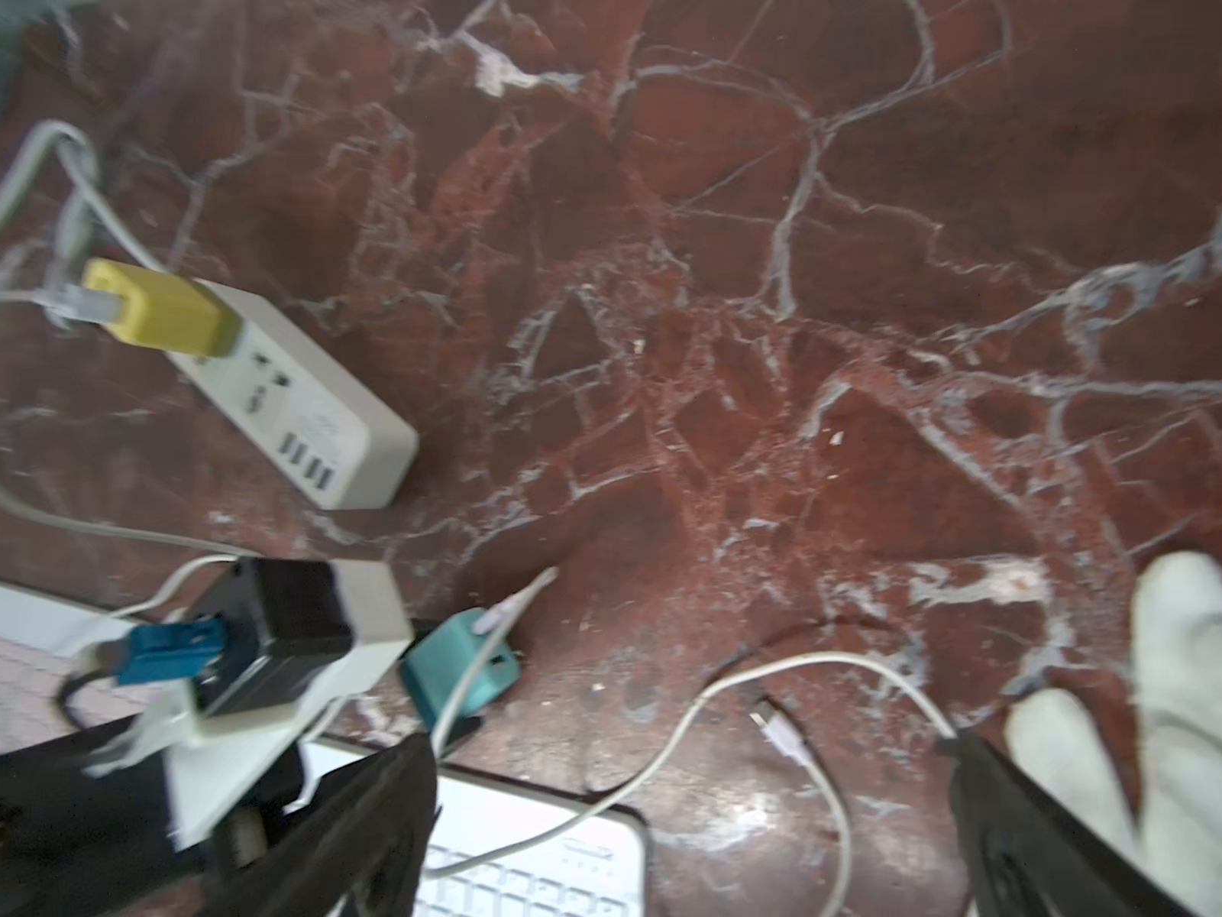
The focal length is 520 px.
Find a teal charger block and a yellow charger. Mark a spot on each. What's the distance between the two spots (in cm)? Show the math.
Teal charger block: at (433, 666), depth ≈ 25.3 cm
Yellow charger: at (173, 316), depth ≈ 25.3 cm
Gap across the image ≈ 20.5 cm
Depth gap = 25.3 - 25.3 = 0.0 cm
Total distance = √(gap across the image² + depth gap²) = √(20.5² + 0.0²) = 20.5 cm
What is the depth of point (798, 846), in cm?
22.6
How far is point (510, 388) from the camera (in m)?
0.272
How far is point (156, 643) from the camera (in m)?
0.145
